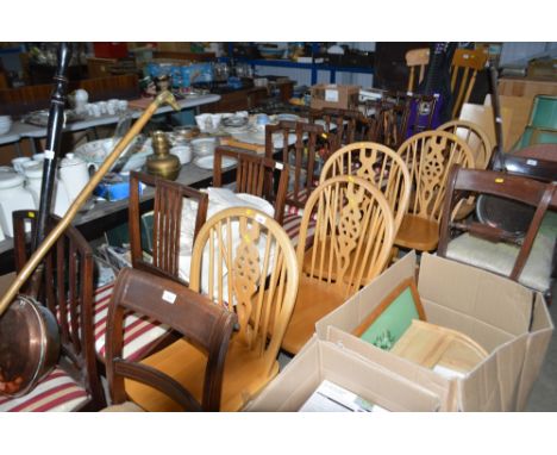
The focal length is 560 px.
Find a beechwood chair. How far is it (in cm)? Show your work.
Position in the image: (339, 249)
Endpoints: (294, 351), (368, 182)
Span in the image = √((368 − 294)² + (351 − 182)²) = 184 px
Real span ≈ 61.2 cm
Depth = focal length × real span / span in the image = 560 × 61.2 / 184 = 186.3 cm
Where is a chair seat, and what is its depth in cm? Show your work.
Position in the image: (194, 376)
Endpoints: (125, 382), (277, 371)
Span in the image = √((277 − 125)² + (382 − 371)²) = 152 px
Real span ≈ 42.4 cm
Depth = focal length × real span / span in the image = 560 × 42.4 / 152 = 156.2 cm
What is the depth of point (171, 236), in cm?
182.4
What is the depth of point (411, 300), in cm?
173.3
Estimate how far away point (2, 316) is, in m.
1.559
